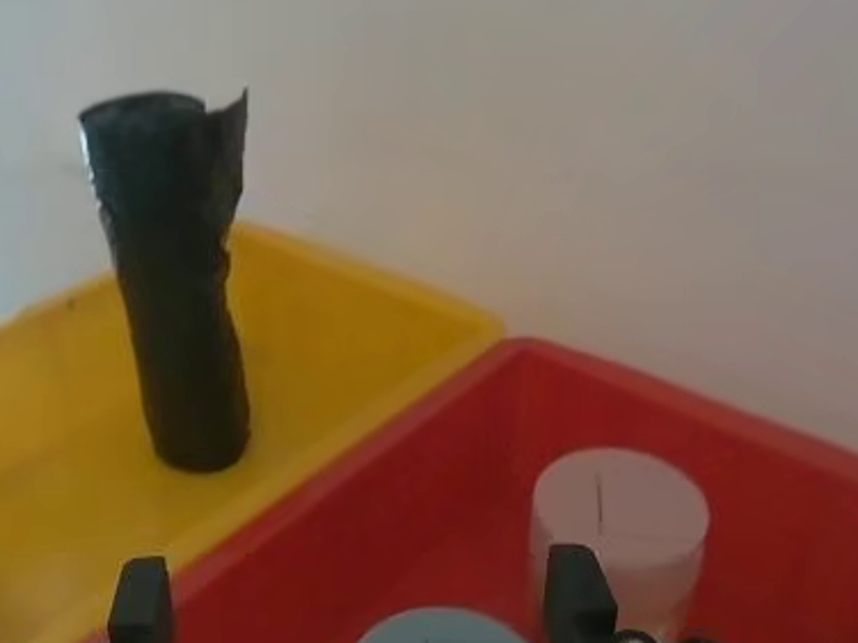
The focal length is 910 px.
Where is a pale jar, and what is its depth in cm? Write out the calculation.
Location: (618, 525)
Edge pixels: (533, 512), (701, 556)
Size in the image = sqrt((701 - 533)^2 + (556 - 512)^2) = 174 px
Physical size: about 4.7 cm
Distance from the camera = focal length * physical size / size in the image = 910 * 4.7 / 174 = 24.6 cm
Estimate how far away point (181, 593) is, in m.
0.262
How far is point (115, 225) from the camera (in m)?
0.341
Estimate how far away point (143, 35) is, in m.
0.573
